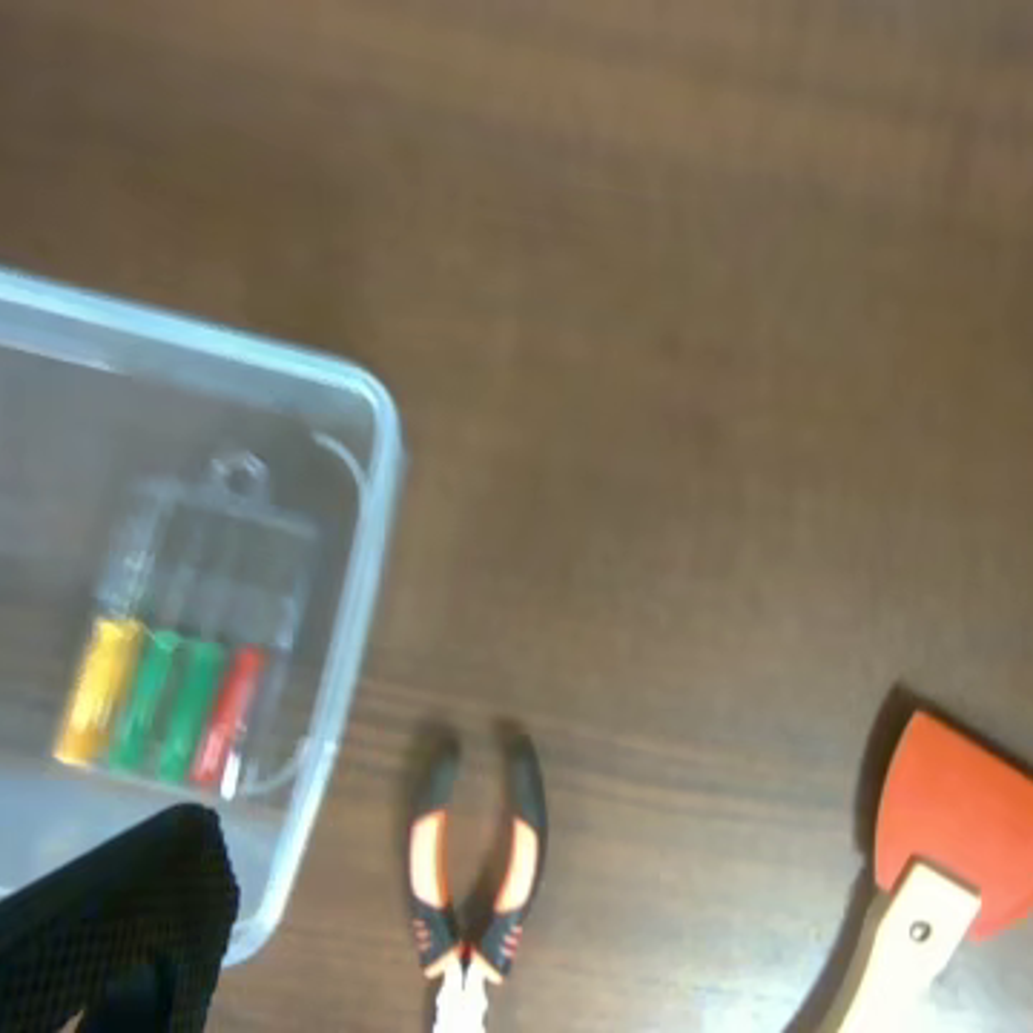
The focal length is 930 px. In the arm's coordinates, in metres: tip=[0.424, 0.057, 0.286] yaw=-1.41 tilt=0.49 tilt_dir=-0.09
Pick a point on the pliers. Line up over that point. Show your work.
Pliers: at (472, 962)
Spot straight below the gripper: (562, 628)
Gap right in the image ≈ -0.036 m
Gap up in the image ≈ -0.132 m
Image right, in the arm's axes = (cos(yaw), sin(yaw)) = (cos(-1.41), sin(-1.41)) = (0.160, -0.987)
Image up, in the arm's axes = (-sin(yaw), cos(yaw)) = (0.987, 0.160)
Move = gap right × image right + gap up × image up = -0.036 × (0.160, -0.987) + (-0.132) × (0.987, 0.160) = (-0.136, 0.014) m
Target = tip + move = (0.424, 0.057) + (-0.136, 0.014) = (0.288, 0.071) m
Distance to move = √((-0.136)² + 0.014²) = 0.137 m
Lined up to begin with (within 0.02 m)? 0.137 ≥ 0.02, so no
